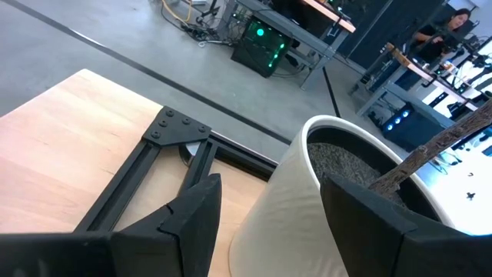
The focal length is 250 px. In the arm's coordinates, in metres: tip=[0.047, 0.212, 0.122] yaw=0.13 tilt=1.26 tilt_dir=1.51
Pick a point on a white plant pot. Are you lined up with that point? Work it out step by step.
White plant pot: at (284, 245)
Going straight down, the gripper lands: below the image
Gap right in the image ≈ 0.038 m
Gap up in the image ≈ 0.001 m
Image right, in the arm's axes = (cos(yaw), sin(yaw)) = (cos(0.13), sin(0.13)) = (0.992, 0.130)
Image up, in the arm's axes = (-sin(yaw), cos(yaw)) = (-0.130, 0.992)
Move = gap right × image right + gap up × image up = 0.038 × (0.992, 0.130) + 0.001 × (-0.130, 0.992) = (0.038, 0.006) m
Target = tip + move = (0.047, 0.212) + (0.038, 0.006) = (0.085, 0.218) m
Length of the move = √(0.038² + 0.006²) = 0.038 m
Lined up (within 0.02 m)? 0.038 ≥ 0.02, so no
